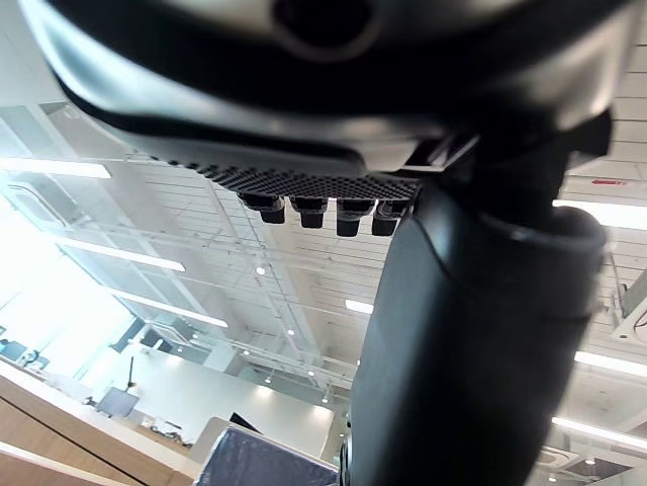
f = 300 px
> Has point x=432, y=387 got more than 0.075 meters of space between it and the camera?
no
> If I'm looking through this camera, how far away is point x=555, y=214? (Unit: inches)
1.8 inches
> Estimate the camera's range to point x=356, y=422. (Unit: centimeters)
6.1 centimeters
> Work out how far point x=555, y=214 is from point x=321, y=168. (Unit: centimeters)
3.8 centimeters
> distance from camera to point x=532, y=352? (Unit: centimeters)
4.3 centimeters
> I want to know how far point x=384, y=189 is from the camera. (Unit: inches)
2.7 inches
